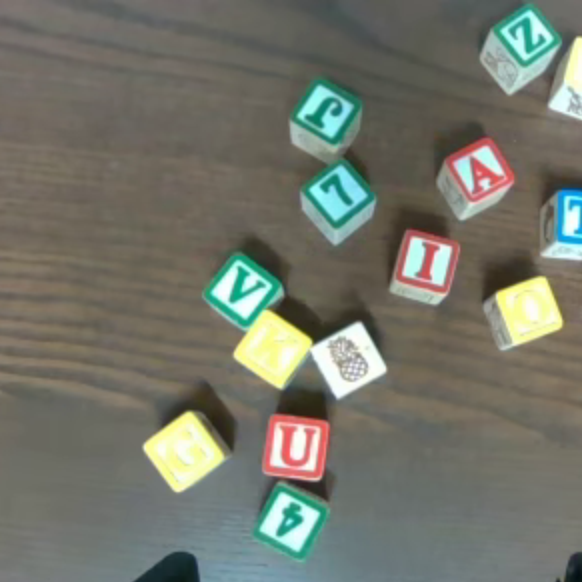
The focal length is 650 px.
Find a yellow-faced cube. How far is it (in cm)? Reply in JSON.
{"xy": [275, 347], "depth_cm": 33.2}
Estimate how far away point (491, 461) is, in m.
0.36
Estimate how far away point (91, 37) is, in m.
0.37
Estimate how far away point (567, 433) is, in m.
0.37
